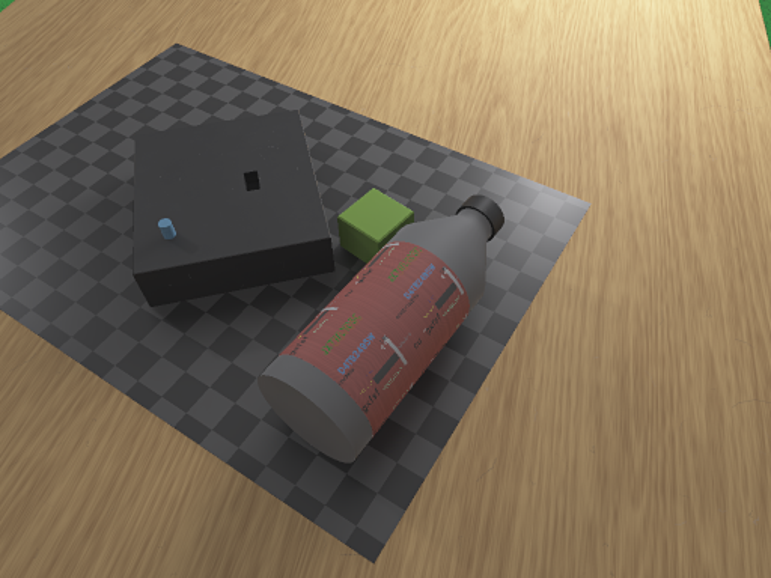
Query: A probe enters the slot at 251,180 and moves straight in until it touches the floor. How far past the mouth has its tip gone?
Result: Approx. 1.1 cm.
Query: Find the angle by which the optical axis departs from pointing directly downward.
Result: Approx. 38°.
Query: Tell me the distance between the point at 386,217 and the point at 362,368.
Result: Approx. 13.8 cm.
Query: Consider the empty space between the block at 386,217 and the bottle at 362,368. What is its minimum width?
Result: Approx. 1.0 cm.
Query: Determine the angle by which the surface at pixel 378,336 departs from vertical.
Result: Approx. 67°.
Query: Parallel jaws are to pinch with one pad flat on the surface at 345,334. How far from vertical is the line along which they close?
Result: Approx. 1°.
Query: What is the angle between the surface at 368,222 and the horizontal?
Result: Approx. 0°.
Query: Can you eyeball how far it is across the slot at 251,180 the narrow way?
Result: Approx. 1.0 cm.
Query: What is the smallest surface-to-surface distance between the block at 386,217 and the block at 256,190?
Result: Approx. 0.8 cm.
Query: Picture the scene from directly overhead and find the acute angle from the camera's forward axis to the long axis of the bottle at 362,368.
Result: Approx. 37°.
